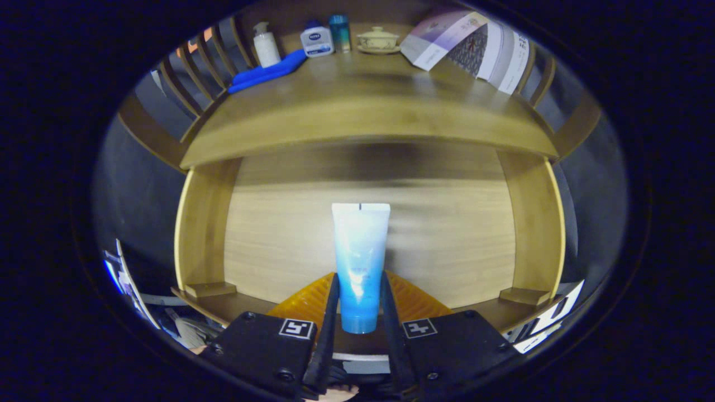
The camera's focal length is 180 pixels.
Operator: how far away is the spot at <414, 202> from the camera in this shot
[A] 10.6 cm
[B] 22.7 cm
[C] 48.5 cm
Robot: [B]
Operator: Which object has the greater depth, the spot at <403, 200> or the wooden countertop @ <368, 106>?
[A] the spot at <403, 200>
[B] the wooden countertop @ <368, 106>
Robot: [A]
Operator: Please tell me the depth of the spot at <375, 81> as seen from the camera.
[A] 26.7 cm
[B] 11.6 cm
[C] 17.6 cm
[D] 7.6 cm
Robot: [C]
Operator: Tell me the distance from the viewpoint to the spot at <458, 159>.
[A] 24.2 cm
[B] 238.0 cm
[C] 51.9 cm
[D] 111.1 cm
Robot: [A]
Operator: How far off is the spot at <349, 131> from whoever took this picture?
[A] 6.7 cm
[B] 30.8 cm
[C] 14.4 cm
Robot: [C]
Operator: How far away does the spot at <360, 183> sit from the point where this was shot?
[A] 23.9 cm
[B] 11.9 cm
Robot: [A]
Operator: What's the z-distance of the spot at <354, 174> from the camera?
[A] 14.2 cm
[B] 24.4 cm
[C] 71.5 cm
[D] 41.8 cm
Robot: [B]
